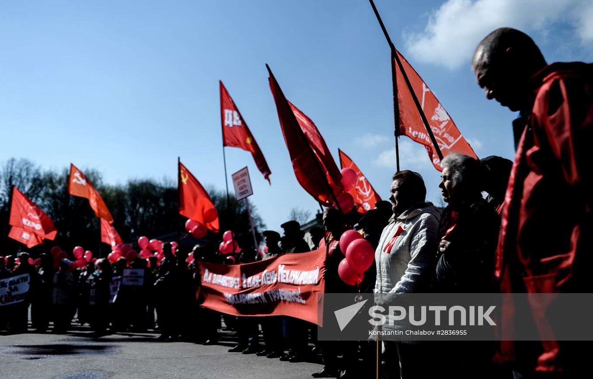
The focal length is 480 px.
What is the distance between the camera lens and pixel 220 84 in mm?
12265

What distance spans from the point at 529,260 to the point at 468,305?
152 centimetres

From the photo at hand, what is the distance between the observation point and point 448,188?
316 centimetres

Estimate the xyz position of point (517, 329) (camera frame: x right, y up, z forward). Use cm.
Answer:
(73, -46, 160)

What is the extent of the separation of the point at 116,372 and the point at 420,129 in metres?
5.32

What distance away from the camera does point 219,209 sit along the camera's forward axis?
7756 centimetres

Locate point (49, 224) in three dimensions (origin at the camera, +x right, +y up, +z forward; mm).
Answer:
(-7767, -1117, 15187)

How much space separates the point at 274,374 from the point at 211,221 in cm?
719

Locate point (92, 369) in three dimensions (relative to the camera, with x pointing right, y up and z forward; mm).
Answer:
(-2895, -2555, 6879)

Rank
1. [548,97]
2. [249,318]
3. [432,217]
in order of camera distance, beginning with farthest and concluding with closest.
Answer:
[249,318], [432,217], [548,97]

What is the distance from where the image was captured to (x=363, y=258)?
4.65 m

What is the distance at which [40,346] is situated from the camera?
30.9 ft

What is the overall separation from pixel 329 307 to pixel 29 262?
1039 cm

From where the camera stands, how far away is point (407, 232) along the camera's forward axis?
355cm

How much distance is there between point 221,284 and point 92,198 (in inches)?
369

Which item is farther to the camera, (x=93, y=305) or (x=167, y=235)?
(x=167, y=235)

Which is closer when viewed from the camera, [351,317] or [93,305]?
[351,317]

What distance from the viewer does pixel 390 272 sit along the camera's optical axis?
3.61 meters

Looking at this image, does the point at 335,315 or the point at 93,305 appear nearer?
the point at 335,315

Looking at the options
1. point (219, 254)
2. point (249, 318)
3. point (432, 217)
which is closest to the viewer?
point (432, 217)

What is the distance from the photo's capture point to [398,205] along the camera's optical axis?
380 centimetres

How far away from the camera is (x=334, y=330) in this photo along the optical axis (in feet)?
20.2

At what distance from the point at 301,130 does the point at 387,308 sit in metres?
3.89
